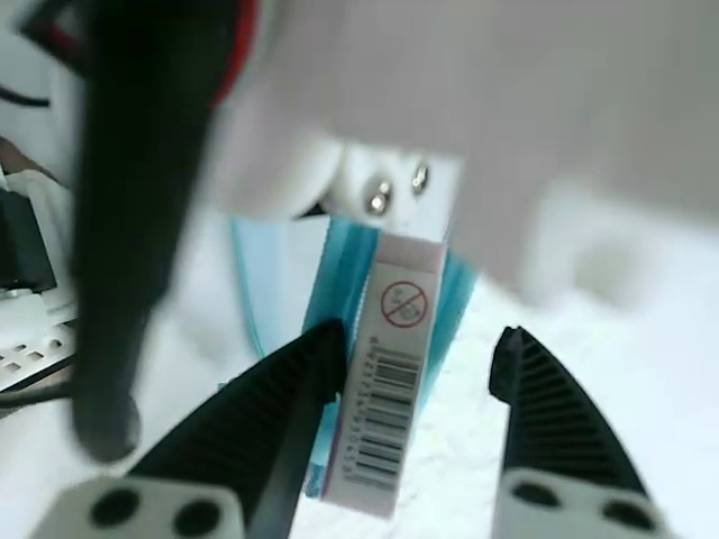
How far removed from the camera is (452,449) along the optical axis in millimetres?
331

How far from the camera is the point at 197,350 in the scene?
28.6cm

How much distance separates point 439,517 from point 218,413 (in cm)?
27.5

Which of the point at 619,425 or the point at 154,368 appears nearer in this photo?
the point at 154,368

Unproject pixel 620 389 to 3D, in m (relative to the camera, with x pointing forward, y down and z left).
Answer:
(0.374, 0.088, -0.184)

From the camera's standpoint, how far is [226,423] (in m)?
0.096

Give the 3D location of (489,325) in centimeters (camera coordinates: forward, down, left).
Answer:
(34.1, 3.7, -8.0)

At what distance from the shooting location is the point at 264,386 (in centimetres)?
10.7

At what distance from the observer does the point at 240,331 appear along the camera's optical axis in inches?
11.56

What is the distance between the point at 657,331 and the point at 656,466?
0.102 metres

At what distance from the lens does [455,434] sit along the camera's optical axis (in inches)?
13.08

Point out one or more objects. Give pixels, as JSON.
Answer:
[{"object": "barcode label", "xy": [383, 437]}]

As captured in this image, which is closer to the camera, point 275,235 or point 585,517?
point 585,517

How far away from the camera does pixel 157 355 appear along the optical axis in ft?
0.921

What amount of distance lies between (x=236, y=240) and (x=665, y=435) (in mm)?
347

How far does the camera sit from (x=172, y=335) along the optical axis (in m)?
0.282

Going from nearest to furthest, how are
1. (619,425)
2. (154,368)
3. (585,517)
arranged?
(585,517), (154,368), (619,425)

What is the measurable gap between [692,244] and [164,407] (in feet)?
1.301
